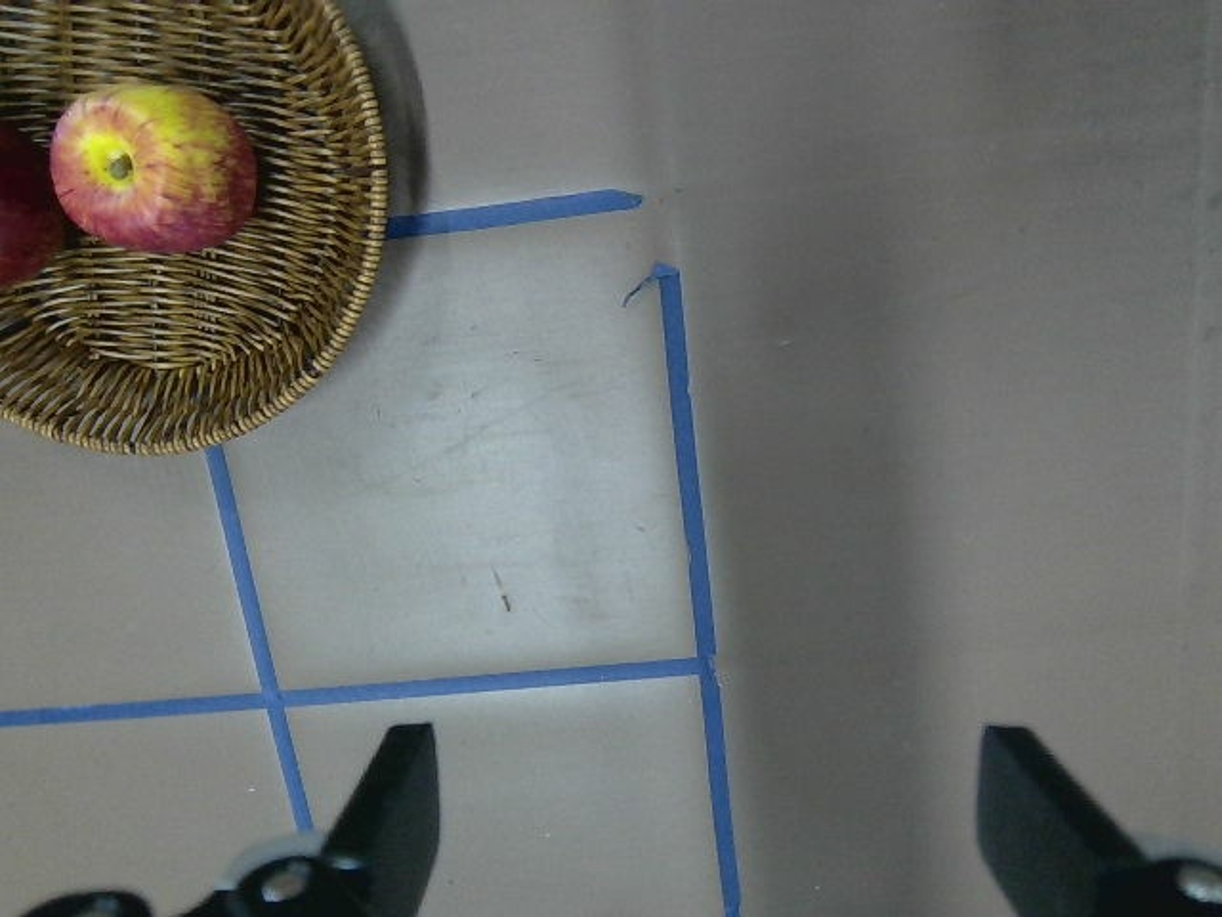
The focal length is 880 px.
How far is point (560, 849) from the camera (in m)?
0.49
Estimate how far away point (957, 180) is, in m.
0.39
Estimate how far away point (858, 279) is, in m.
0.41
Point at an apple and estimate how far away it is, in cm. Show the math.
Pixel: (155, 167)
Edge pixels: (148, 250), (158, 84)
Size in pixels = √((158 - 148)² + (250 - 84)²) = 166 px
Actual size ≈ 6.6 cm
Distance = focal length × actual size / size in pixels = 880 × 6.6 / 166 = 35.0 cm
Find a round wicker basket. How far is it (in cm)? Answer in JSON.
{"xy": [149, 354], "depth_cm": 42.7}
